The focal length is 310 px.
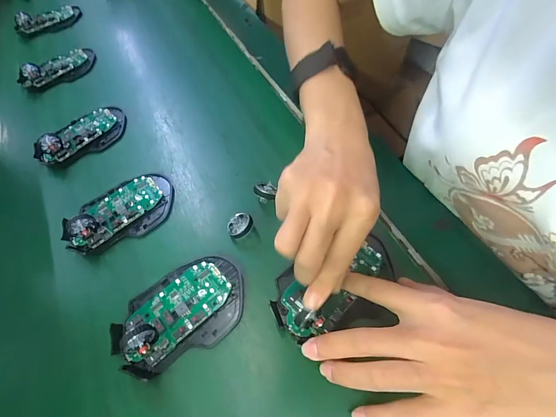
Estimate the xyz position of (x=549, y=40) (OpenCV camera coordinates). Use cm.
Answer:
(14.2, -8.9, 18.4)

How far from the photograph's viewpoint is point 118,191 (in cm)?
32.3

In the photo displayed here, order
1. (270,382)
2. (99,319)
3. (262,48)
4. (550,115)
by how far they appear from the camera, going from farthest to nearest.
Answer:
(262,48) > (99,319) > (270,382) > (550,115)

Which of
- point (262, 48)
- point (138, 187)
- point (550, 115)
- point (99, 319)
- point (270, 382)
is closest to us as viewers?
point (550, 115)

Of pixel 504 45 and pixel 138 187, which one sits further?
pixel 138 187

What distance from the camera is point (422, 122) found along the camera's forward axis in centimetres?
28.8

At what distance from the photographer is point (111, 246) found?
0.296 meters

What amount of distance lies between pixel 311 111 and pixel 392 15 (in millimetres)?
99

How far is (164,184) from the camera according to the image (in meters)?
0.332

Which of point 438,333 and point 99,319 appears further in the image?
point 99,319

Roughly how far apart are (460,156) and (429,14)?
0.114 meters

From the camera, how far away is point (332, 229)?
20.5cm

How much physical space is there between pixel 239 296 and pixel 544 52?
0.823 feet

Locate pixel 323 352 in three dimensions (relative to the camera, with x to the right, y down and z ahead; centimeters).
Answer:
(3.0, 10.0, 22.3)

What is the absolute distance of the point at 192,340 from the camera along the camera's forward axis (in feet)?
0.809

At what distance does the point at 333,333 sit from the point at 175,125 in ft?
0.995

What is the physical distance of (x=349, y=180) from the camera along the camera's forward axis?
0.207 meters

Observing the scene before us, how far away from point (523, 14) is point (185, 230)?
0.951 ft

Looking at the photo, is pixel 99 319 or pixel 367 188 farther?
pixel 99 319

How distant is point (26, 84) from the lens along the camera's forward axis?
0.440 meters

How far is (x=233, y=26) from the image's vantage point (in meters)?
0.493

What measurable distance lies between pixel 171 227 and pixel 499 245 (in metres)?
0.281

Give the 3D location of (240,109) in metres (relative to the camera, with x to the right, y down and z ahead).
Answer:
(-0.051, -0.130, 0.408)
